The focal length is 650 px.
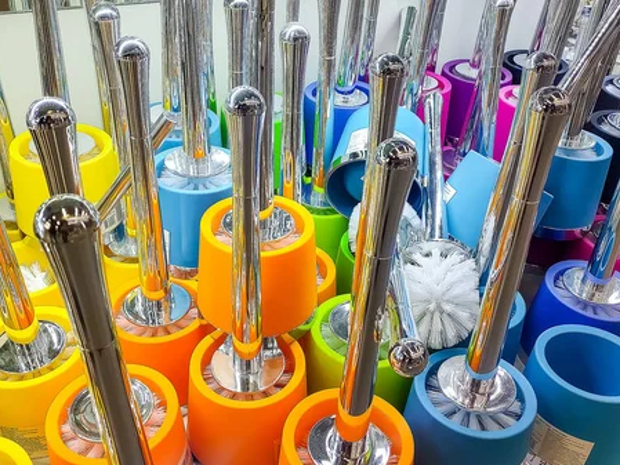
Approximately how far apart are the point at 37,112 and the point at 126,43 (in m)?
0.05

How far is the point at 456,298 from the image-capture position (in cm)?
36

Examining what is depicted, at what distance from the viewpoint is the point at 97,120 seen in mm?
541

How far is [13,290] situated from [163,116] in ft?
0.37

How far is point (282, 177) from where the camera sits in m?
0.42

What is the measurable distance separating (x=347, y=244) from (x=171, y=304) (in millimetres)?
119

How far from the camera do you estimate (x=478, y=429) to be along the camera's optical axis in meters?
0.32

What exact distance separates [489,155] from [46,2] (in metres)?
0.32

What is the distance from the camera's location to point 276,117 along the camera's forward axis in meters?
0.49

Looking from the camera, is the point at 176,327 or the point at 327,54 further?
the point at 327,54

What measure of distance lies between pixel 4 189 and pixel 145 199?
198 millimetres

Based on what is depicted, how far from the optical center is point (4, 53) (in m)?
0.47

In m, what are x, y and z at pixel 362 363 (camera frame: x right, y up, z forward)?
(0.02, -0.06, 0.28)

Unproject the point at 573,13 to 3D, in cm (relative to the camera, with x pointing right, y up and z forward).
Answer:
(19, 16, 47)

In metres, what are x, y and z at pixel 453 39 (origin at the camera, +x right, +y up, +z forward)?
(0.16, 0.22, 0.73)

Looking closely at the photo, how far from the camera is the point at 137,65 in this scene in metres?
0.28

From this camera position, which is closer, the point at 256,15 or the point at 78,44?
the point at 256,15

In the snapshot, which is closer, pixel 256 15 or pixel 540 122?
pixel 540 122

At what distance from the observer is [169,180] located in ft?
1.30

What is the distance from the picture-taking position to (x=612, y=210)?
1.33 feet

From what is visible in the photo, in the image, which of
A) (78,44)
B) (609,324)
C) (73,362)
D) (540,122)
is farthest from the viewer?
(78,44)

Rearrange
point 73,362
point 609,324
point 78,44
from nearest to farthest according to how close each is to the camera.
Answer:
point 73,362 < point 609,324 < point 78,44

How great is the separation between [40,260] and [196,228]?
11 centimetres
